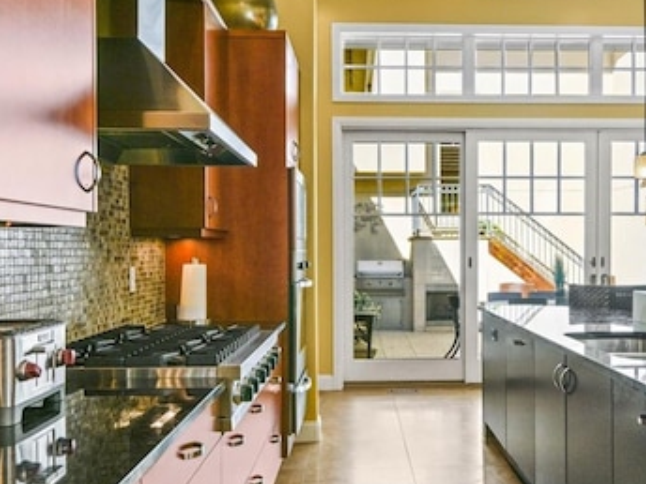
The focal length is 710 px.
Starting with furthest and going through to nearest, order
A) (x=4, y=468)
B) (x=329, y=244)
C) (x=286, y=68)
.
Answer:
(x=329, y=244) > (x=286, y=68) > (x=4, y=468)

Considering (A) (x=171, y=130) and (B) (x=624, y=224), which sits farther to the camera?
(B) (x=624, y=224)

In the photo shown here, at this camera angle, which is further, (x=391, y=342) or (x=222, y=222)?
(x=391, y=342)

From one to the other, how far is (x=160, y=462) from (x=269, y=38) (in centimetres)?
298

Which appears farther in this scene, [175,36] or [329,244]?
[329,244]

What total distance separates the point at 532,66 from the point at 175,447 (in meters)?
5.85

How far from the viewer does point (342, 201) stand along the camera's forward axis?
6542mm

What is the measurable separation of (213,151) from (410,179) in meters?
4.03

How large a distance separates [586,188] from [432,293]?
1.75m

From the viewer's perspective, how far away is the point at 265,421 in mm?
3048

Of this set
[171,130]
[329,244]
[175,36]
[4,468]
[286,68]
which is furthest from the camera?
[329,244]

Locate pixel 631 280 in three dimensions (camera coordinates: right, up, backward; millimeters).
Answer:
(2973, -367, -6572)

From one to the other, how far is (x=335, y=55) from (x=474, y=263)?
229 centimetres

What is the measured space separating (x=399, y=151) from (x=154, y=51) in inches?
170

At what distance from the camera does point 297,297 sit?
4052 mm

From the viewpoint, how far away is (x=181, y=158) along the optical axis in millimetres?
2998

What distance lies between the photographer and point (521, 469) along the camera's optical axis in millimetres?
3483

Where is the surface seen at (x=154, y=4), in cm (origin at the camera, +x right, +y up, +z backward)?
(-57, 81, -257)

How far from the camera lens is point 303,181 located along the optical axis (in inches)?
174

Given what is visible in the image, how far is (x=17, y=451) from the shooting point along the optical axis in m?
1.37

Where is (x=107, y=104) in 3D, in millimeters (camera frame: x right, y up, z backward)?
(-679, 435, -2378)

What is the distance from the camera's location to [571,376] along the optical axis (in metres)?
2.51

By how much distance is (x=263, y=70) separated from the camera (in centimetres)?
403
